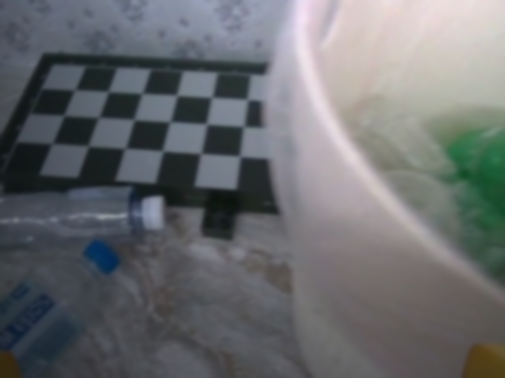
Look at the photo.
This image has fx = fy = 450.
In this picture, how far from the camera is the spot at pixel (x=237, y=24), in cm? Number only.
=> 50.4
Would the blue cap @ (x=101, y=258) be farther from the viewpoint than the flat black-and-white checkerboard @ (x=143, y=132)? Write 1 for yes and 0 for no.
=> 0
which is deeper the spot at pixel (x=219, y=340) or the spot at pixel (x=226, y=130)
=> spot at pixel (x=226, y=130)
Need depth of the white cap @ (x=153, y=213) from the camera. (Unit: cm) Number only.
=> 41.3
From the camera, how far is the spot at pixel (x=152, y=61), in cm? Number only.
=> 53.3
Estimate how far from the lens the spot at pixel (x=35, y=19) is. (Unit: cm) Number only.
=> 54.5
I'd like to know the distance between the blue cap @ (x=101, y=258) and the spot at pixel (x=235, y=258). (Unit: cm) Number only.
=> 12.5
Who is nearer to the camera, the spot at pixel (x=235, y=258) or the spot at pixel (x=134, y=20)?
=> spot at pixel (x=235, y=258)
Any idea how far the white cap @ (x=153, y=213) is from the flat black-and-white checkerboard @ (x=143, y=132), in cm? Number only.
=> 10.3
